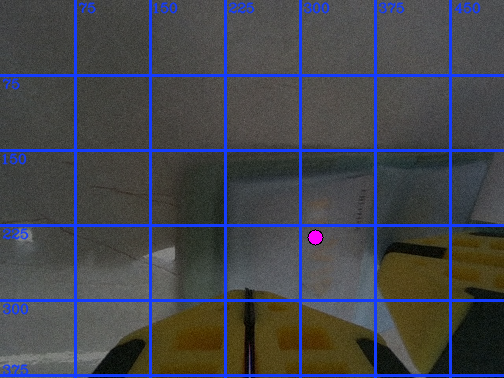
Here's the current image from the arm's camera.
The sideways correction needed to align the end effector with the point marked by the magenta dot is 1.1 inches right.
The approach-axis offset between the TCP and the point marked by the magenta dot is 1.4 inches.
